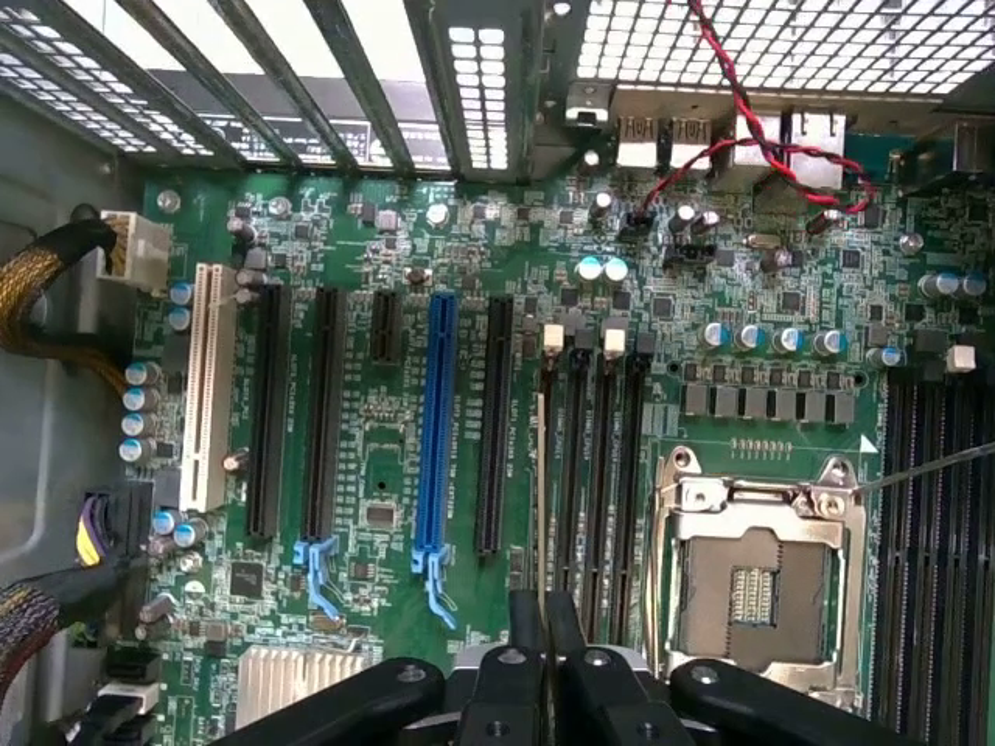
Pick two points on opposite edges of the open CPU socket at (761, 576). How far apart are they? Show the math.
Actual size ≈ 6.9 cm
Edge pixels: (670, 573), (862, 581)
Size in pixels = sqrt((862 - 670)^2 + (581 - 573)^2) = 192 px
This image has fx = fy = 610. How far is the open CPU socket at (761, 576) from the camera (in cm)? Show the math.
Depth = focal length * actual size / size in pixels = 610 * 6.9 / 192 = 21.9 cm
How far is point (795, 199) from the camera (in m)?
0.205
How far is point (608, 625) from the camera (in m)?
0.218
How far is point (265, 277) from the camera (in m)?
0.224
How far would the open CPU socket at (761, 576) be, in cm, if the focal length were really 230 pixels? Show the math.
Depth = focal length * actual size / size in pixels = 230 * 6.9 / 192 = 8.3 cm
